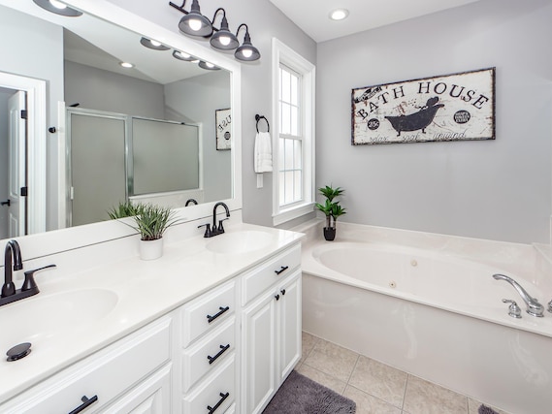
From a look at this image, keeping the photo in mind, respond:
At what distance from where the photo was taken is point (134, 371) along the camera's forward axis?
0.79 metres

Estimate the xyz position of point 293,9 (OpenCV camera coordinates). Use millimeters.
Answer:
(147, -1648, 2294)

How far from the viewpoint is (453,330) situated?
1618 millimetres

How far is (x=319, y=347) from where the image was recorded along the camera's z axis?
2.06m

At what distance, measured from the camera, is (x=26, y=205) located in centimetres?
101

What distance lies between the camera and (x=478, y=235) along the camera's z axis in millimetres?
2316

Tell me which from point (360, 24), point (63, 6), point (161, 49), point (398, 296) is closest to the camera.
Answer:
point (63, 6)

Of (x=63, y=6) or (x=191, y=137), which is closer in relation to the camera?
(x=63, y=6)

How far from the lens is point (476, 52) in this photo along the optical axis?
2202 mm

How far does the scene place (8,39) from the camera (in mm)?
951

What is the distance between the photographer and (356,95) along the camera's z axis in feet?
8.93

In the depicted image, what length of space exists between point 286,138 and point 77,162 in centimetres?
184

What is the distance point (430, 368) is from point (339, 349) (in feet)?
1.94

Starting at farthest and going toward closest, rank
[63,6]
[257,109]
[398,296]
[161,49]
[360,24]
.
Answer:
[360,24] > [257,109] > [398,296] > [161,49] > [63,6]

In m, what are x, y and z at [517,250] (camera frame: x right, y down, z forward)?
(1.92, 0.35, 2.18)

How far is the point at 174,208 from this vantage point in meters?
1.57

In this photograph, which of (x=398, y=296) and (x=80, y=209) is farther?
(x=398, y=296)

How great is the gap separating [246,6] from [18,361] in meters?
2.24

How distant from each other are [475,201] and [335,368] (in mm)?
1772

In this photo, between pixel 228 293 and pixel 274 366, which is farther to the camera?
pixel 274 366

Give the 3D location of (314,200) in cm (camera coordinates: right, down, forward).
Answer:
(43, -7, 306)

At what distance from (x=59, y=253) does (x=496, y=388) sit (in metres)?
2.27

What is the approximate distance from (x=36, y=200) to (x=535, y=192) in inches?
121
